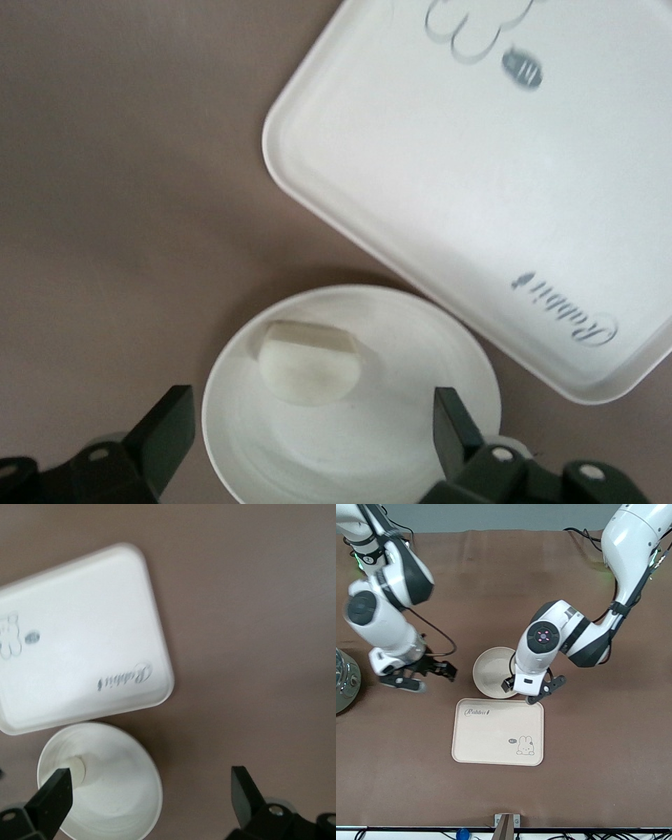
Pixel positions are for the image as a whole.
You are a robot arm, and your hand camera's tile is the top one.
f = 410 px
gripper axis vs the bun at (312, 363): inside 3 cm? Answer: yep
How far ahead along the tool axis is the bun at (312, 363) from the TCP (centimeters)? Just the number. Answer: 10.0
